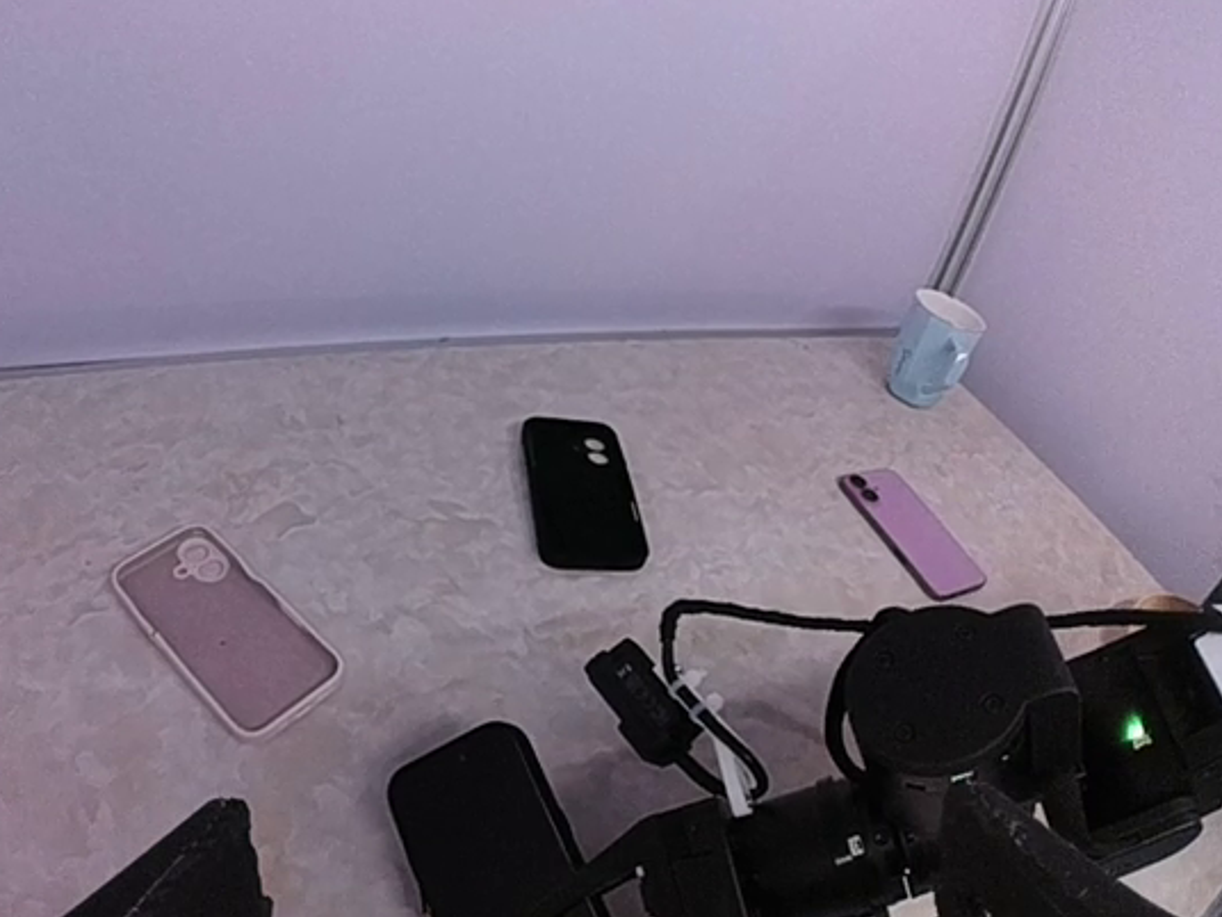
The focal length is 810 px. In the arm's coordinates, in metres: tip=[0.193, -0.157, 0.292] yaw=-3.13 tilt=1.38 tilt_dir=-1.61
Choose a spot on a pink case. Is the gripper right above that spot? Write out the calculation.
Pink case: at (233, 639)
Where the gripper would land: below the picture
Gap right in the picture ~ -0.137 m
Gap up in the picture ~ 0.227 m
Picture right, in the arm's axes = (cos(yaw), sin(yaw)) = (cos(-3.13), sin(-3.13)) = (-1.000, -0.012)
Picture up, in the arm's axes = (-sin(yaw), cos(yaw)) = (0.012, -1.000)
Move = gap right * picture right + gap up * picture up = -0.137 * (-1.000, -0.012) + 0.227 * (0.012, -1.000) = (0.140, -0.225) m
Goal = tip + move = (0.193, -0.157) + (0.140, -0.225) = (0.333, -0.382) m
Length of the move = sqrt(0.140**2 + (-0.225)**2) = 0.265 m
Lined up (within 0.02 m)? 0.265 >= 0.02, so no
